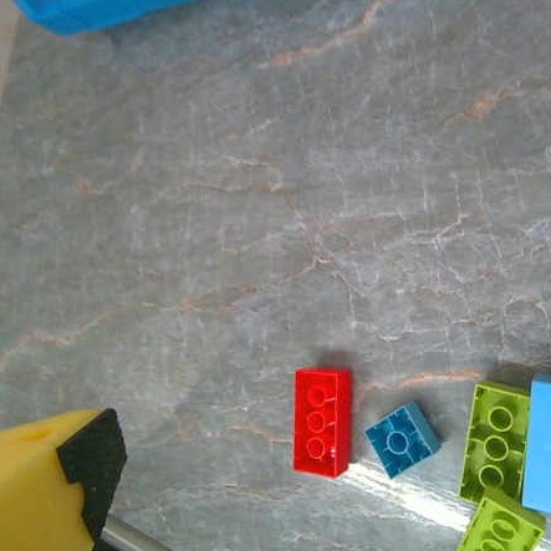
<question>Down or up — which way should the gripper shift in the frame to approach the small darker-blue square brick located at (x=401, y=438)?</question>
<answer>Down</answer>
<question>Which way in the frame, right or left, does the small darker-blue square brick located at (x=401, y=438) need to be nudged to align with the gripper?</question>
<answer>Left</answer>
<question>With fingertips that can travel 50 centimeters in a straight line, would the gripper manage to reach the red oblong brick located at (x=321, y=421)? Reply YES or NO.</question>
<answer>YES</answer>
